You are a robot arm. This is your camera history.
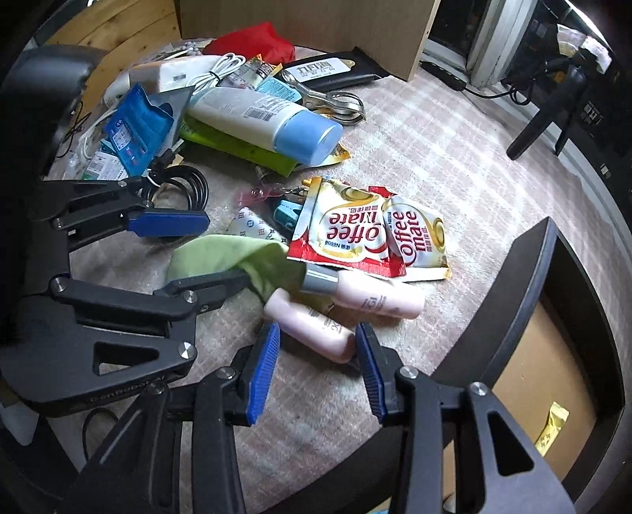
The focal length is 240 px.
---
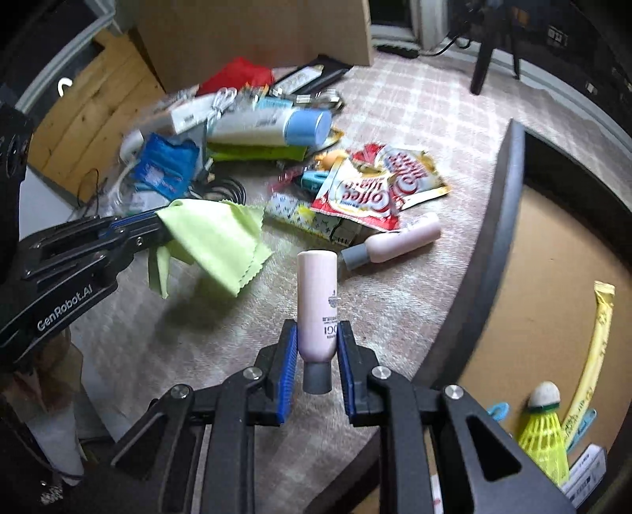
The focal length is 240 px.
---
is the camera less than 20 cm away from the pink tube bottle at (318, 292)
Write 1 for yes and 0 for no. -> 1
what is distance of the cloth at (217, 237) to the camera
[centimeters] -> ~14.6 cm
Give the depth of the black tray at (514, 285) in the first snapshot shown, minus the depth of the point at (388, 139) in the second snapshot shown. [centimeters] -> -7.8 cm
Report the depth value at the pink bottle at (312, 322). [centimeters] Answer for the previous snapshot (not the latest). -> ~12.0 cm
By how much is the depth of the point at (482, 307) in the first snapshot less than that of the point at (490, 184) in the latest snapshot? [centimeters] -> 2.1 cm
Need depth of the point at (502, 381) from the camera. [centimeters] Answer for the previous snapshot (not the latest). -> ~11.9 cm
